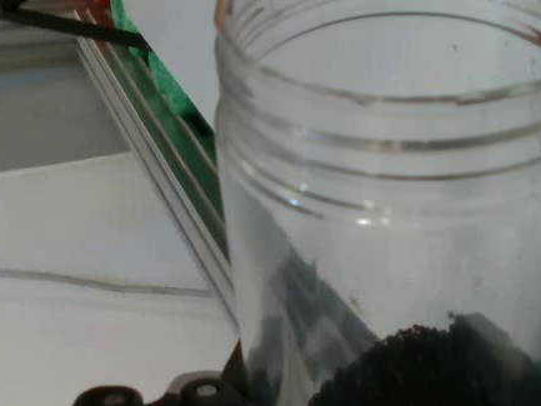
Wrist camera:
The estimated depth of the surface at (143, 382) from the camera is 67.2 cm.
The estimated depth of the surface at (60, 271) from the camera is 76.0 cm.
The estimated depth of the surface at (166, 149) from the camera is 82.8 cm.
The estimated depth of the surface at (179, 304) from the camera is 74.8 cm.
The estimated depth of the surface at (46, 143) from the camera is 93.0 cm.
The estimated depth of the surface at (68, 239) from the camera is 80.0 cm.
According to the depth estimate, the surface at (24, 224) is 81.0 cm from the camera.
